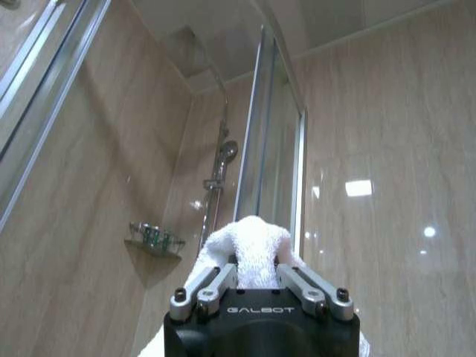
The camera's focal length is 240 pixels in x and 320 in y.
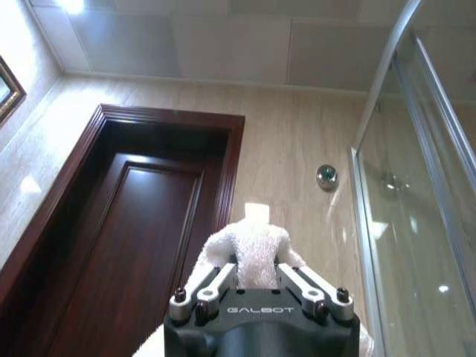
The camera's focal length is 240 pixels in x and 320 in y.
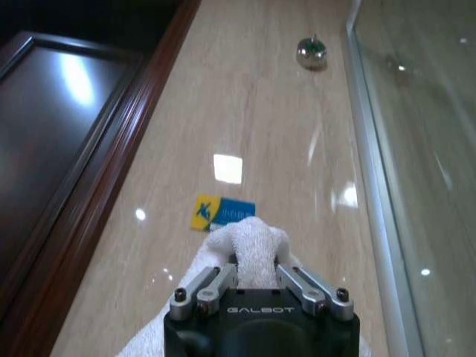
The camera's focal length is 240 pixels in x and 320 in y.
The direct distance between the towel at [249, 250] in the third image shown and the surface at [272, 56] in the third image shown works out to 0.65 metres.
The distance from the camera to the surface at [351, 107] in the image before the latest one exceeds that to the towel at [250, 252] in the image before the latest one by 1.11 metres.
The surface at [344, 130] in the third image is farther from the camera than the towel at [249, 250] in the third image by 0.40 metres.
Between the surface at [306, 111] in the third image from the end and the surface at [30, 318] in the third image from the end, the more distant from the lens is the surface at [306, 111] in the third image from the end.
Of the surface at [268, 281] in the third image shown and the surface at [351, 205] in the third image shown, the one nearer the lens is the surface at [268, 281] in the third image shown.
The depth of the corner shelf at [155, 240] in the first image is 1.34 metres.
